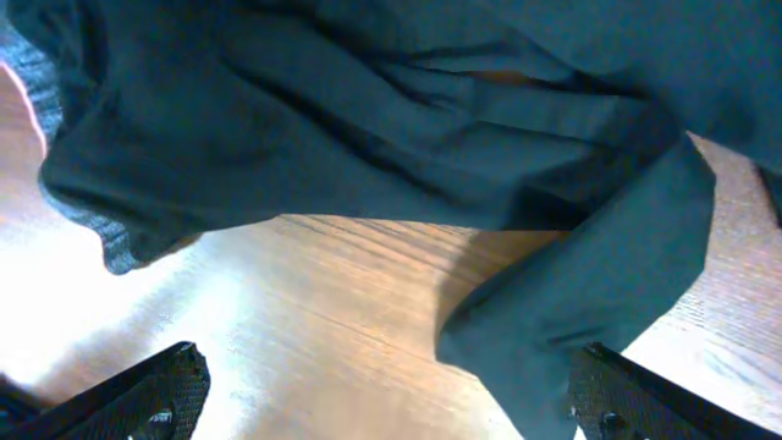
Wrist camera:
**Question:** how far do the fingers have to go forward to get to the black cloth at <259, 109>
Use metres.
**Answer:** 0.232 metres

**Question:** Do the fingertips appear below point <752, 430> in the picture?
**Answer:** no

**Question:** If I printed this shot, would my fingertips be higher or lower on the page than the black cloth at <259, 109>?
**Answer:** lower

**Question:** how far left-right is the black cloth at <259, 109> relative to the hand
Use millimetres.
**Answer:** 98 millimetres left

